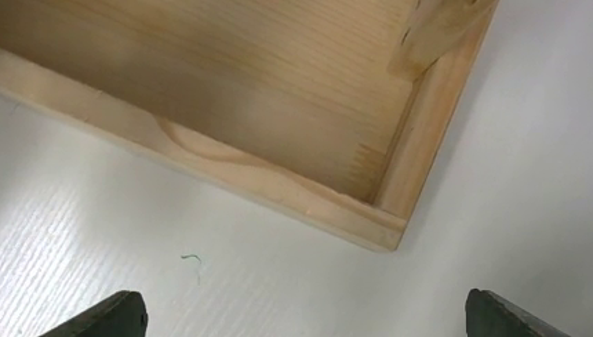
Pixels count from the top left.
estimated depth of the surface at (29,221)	0.318 m
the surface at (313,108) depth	0.329 m
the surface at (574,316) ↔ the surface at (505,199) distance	0.078 m
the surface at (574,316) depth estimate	0.328 m
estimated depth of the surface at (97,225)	0.320 m
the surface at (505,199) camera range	0.335 m
